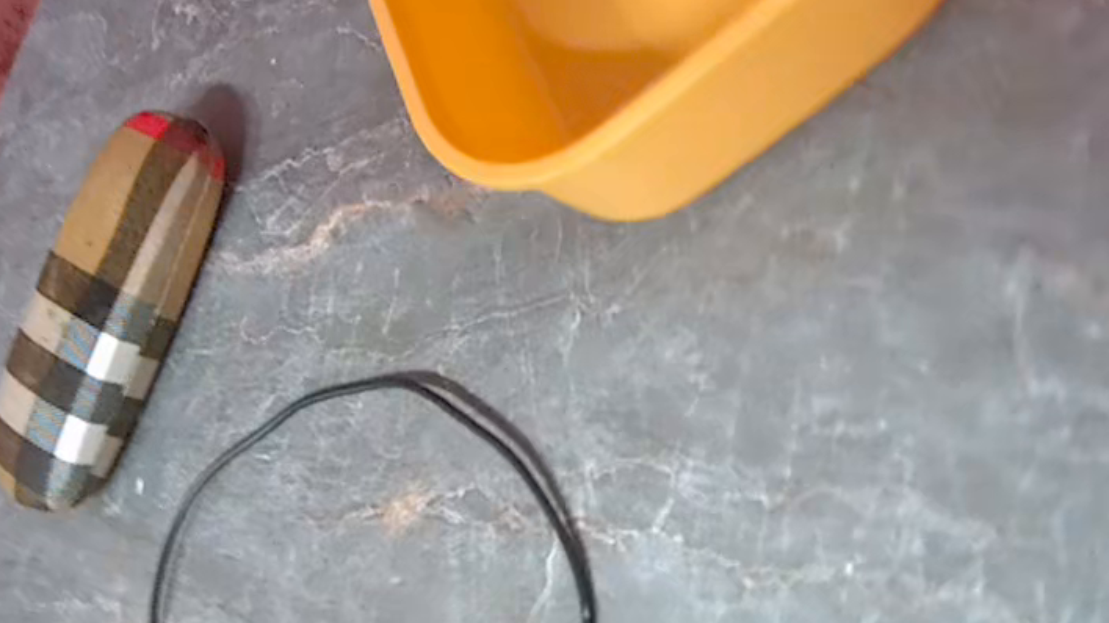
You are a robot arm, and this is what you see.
please estimate depth for the plaid case
[a] 884 millimeters
[b] 423 millimeters
b
Would a 90 millimeters slot accommodate the plaid case widthwise?
[a] Yes
[b] No
a
